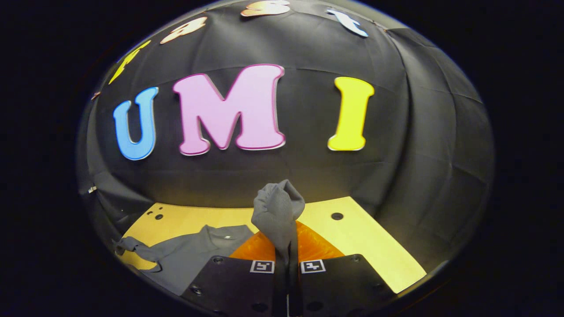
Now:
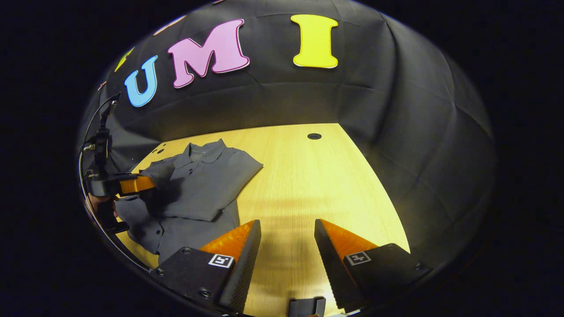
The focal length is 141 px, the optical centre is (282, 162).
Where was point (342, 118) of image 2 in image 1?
[353, 191]
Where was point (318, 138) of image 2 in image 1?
[341, 218]
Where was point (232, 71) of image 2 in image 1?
[262, 150]
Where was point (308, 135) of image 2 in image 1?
[331, 216]
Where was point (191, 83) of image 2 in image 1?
[205, 154]
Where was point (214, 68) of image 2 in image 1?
[239, 142]
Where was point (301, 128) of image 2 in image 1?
[320, 206]
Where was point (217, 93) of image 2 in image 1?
[238, 172]
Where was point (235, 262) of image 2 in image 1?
on the gripper
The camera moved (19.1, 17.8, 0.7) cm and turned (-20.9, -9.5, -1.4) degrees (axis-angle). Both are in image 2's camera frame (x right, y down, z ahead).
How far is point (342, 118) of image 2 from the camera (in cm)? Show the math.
In image 1: (353, 191)
Lens distortion: too large to triangulate
Depth by eye ≈ 57.5 cm
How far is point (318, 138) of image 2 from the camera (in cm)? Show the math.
In image 1: (341, 218)
Lens distortion: too large to triangulate
Depth by eye ≈ 50.1 cm
